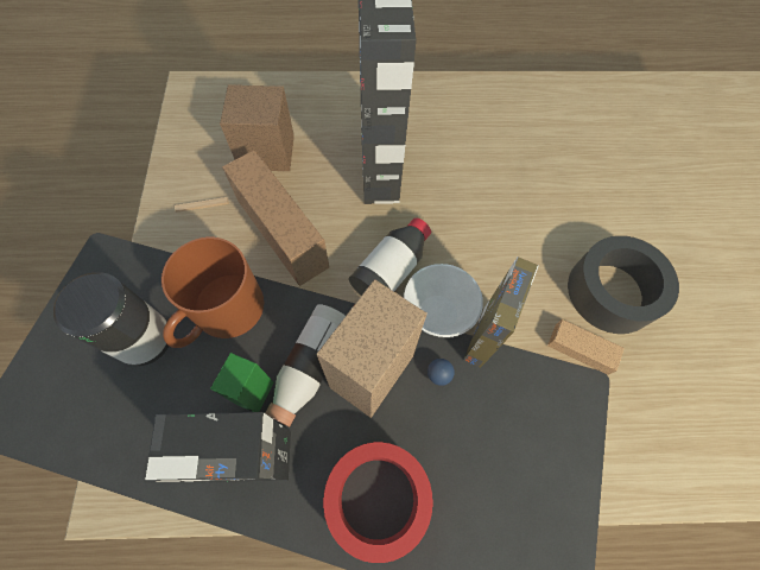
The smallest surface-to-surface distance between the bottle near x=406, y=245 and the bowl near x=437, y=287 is 16mm.
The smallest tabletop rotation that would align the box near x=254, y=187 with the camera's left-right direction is 54 deg.
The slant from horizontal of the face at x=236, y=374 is 0 deg.
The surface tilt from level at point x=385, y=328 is 0 deg.
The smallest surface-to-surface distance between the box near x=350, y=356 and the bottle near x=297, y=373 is 9mm.
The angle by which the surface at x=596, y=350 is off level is 0 deg.
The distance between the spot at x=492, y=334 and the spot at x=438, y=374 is 95mm.
